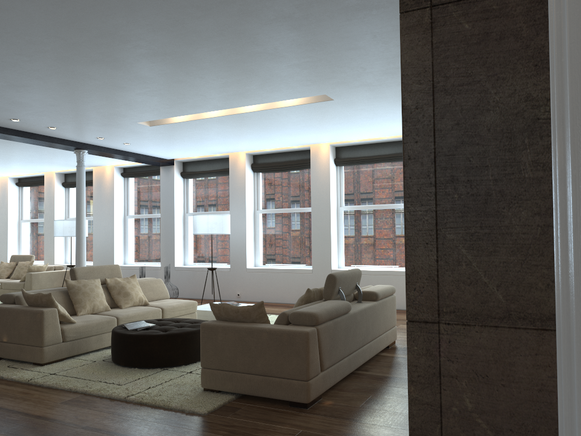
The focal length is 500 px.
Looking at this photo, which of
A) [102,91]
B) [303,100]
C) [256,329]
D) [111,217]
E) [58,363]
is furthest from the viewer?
[111,217]

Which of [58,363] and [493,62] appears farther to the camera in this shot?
[58,363]

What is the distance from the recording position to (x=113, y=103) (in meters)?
6.29

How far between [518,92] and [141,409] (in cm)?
349

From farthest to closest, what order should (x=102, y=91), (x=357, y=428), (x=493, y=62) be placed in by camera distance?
1. (x=102, y=91)
2. (x=357, y=428)
3. (x=493, y=62)

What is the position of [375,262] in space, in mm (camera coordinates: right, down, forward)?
(1564, 821, 9278)

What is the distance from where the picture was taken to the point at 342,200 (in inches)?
379

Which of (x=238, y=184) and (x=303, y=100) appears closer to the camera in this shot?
(x=303, y=100)

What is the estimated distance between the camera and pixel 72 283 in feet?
20.1

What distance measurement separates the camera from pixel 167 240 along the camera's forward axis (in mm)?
11067

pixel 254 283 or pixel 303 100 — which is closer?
pixel 303 100

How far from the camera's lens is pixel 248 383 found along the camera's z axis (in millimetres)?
3984

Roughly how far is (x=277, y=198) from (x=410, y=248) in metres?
8.69

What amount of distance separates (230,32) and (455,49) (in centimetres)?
296

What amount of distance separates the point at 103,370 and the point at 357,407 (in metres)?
2.55

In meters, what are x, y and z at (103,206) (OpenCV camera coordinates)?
(-4.45, -0.26, 11.96)

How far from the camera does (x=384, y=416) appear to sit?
3.61m

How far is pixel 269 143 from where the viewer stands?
361 inches

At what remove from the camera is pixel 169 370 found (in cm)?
488

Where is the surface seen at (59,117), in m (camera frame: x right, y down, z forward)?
(-3.20, -1.40, 6.98)

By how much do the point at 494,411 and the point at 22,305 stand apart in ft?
17.8

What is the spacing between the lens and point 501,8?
1.52m

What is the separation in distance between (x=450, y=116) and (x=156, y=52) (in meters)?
3.68
